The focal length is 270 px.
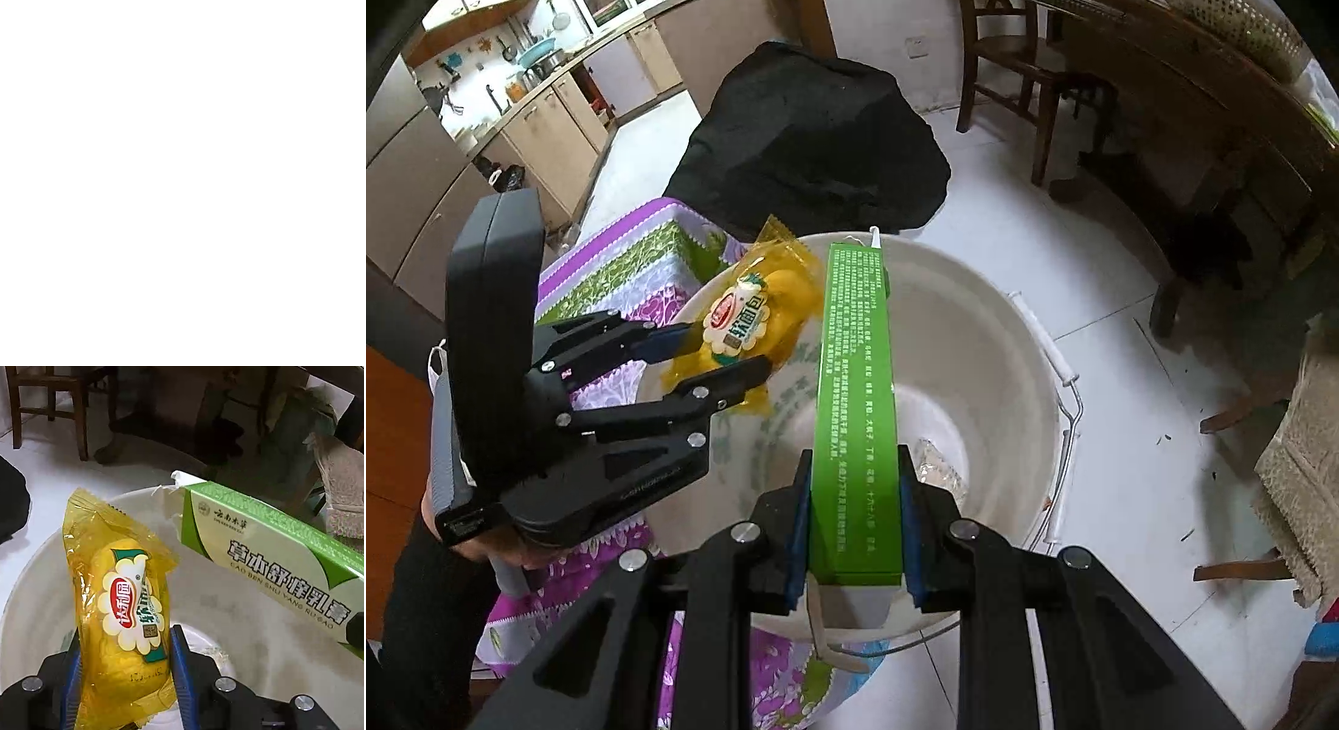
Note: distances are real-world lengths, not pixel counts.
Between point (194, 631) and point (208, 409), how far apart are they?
923 mm

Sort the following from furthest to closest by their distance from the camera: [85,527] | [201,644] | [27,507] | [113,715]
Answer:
[27,507] → [201,644] → [85,527] → [113,715]

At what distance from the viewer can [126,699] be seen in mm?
92

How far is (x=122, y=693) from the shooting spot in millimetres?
90

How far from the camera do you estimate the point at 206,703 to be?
0.230 feet

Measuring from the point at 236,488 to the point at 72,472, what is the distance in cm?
73.1

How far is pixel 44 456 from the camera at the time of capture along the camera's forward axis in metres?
1.122

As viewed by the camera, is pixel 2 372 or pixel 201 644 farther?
pixel 2 372

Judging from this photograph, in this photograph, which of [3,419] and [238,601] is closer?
[238,601]

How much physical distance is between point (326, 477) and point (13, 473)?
44.81 inches

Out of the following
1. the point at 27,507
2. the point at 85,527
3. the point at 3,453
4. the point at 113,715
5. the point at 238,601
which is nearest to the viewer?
the point at 113,715

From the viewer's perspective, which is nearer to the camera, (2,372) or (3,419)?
(2,372)

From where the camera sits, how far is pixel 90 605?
0.331 feet

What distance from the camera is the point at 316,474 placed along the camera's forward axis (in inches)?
33.25

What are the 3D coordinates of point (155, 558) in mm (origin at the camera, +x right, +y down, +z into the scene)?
(-12, 5, 124)

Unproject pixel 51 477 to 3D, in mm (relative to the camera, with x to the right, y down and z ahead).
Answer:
(-545, -309, 1034)

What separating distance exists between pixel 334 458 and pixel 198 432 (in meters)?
0.571

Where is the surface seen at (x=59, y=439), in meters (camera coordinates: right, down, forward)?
(-0.616, -0.581, 1.223)

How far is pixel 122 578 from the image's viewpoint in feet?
0.345

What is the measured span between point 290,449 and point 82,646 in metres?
1.466

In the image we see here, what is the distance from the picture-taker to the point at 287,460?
1.335 metres

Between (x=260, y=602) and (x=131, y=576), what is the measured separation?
19.7 cm

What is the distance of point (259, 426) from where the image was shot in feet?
4.804
